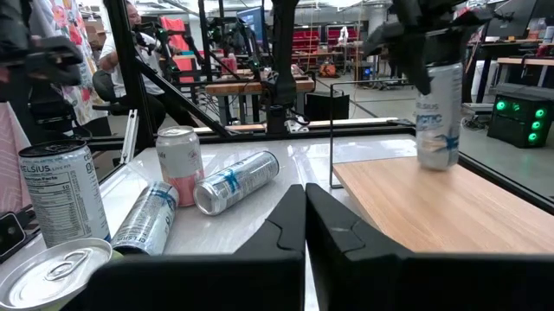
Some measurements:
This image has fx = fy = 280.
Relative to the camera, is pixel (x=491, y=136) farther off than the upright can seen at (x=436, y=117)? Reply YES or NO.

YES

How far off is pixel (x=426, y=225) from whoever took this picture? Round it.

Roughly 31 centimetres from the viewpoint.

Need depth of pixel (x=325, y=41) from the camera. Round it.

The camera is 396 centimetres from pixel (x=325, y=41).

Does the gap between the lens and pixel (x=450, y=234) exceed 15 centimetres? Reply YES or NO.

YES

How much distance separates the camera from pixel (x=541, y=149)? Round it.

About 245 centimetres.

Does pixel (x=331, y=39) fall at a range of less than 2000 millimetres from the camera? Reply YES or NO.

NO

